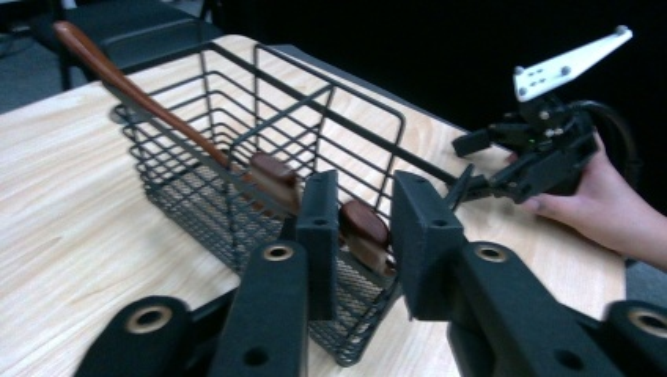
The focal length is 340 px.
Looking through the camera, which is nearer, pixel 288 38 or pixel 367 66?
pixel 367 66

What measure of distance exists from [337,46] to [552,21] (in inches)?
31.33

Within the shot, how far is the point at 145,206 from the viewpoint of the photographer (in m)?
0.30

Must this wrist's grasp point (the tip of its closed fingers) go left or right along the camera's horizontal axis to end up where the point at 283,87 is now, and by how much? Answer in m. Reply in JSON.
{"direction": "left", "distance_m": 0.042}

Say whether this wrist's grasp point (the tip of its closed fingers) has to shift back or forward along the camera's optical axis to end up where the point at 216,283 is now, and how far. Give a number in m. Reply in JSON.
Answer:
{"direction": "forward", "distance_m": 0.141}

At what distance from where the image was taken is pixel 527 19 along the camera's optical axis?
103.9cm

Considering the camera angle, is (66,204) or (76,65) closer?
(66,204)

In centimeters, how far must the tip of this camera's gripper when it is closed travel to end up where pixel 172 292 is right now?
19.5

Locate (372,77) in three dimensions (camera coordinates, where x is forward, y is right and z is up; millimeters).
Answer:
(1466, 165, 478)

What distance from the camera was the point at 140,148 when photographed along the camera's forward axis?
0.24 metres

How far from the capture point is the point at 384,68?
1.41m

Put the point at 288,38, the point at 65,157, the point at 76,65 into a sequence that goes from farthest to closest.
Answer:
the point at 288,38 → the point at 76,65 → the point at 65,157

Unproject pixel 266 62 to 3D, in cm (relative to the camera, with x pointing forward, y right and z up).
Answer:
(51.0, -10.0, 19.0)

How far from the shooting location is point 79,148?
0.33m

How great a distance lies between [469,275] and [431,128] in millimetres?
407

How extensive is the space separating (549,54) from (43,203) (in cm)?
127.1

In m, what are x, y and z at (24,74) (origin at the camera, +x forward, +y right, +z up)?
(1.402, -1.278, 0.473)

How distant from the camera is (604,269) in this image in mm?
317

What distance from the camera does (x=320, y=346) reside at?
232 mm

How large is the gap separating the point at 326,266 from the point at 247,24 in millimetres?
1433

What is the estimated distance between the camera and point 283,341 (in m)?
0.05

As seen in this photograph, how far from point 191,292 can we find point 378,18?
1309 mm

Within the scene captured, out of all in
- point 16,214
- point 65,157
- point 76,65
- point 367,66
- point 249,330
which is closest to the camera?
point 249,330

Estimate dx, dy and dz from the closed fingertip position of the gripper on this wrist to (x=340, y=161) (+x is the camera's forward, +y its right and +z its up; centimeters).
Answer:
(26.3, -0.2, 3.8)

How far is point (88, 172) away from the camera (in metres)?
0.31

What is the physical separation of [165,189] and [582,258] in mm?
390
